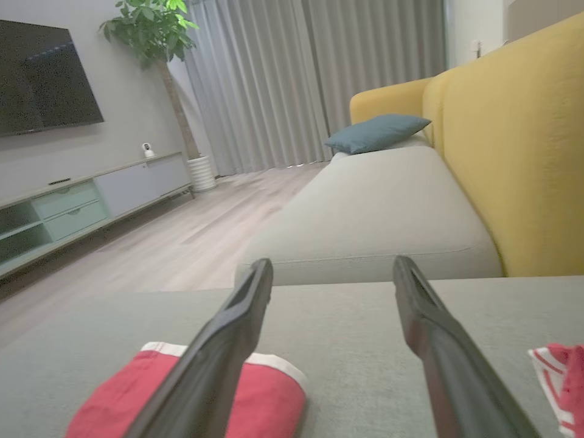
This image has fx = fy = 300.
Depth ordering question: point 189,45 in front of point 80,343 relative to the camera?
No
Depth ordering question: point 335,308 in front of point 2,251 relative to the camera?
Yes
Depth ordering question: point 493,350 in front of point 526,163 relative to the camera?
Yes
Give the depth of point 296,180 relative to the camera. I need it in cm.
Around 303.3 cm.
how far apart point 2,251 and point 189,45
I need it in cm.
That's roughly 248.3 cm.
